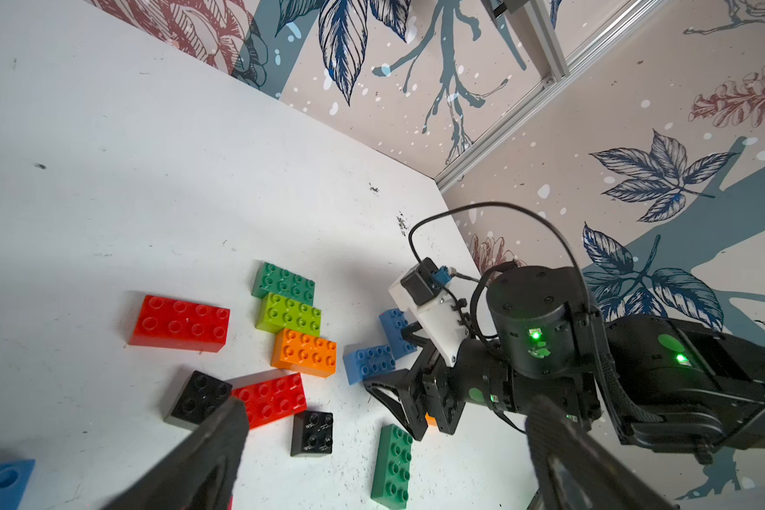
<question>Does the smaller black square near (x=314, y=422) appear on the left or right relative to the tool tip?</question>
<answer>left</answer>
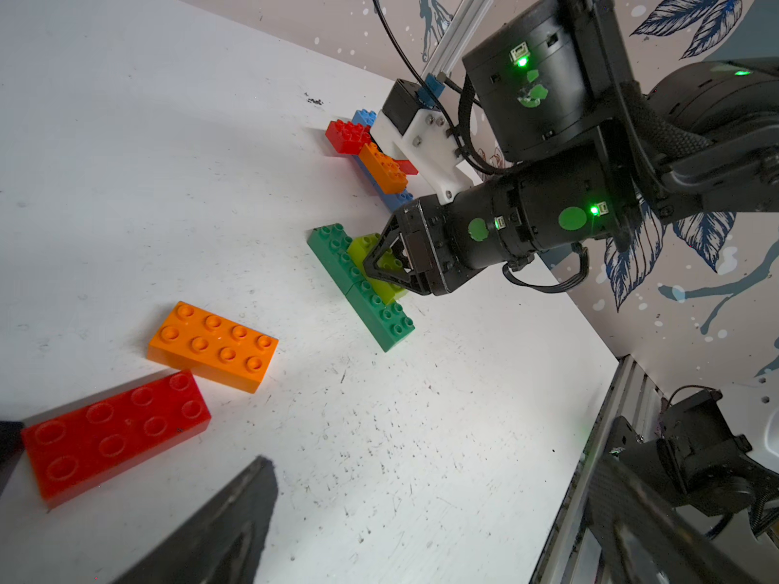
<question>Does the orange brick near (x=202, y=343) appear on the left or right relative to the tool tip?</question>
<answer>left</answer>
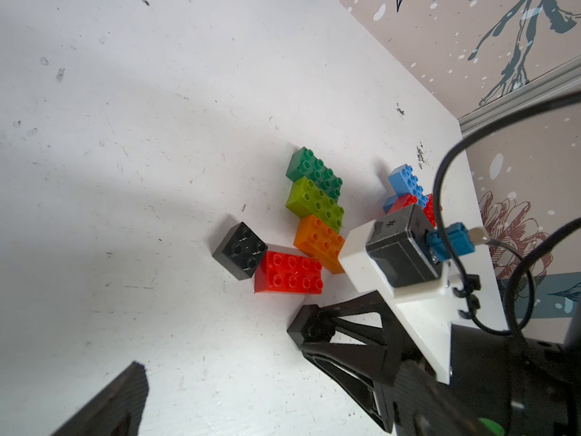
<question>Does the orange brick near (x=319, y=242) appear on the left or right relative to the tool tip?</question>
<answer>right</answer>
